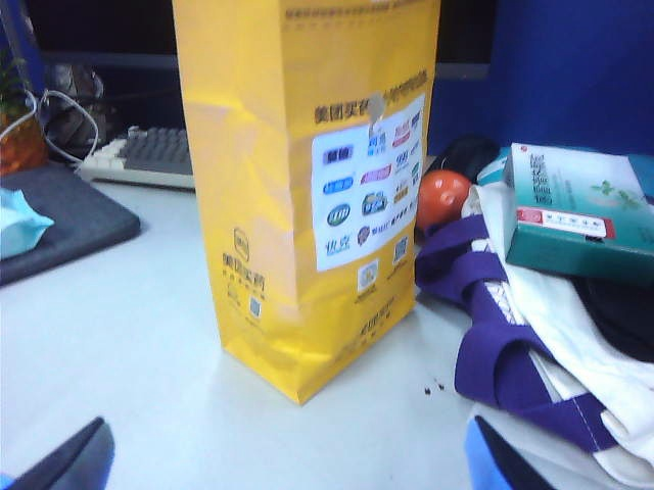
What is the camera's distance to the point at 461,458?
29.5 cm

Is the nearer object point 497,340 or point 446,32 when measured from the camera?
point 497,340

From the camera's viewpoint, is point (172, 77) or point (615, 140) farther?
point (172, 77)

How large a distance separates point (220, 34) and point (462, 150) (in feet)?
1.34

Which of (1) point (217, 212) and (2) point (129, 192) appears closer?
(1) point (217, 212)

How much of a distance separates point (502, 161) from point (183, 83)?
433 mm

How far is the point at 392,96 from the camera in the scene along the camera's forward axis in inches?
10.57

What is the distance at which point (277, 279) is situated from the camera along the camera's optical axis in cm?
28.8

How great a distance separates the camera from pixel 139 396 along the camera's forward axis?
13.54 inches

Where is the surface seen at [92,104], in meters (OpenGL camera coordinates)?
(-0.383, 0.221, -0.744)

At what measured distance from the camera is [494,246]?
1.289ft

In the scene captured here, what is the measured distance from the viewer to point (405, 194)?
31.6 cm

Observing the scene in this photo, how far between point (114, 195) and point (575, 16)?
65.6 cm

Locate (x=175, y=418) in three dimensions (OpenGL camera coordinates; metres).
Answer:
(-0.110, -0.122, -0.327)

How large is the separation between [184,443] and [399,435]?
0.466ft

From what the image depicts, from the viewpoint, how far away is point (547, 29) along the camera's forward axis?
590 mm

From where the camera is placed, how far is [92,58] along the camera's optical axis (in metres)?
0.65

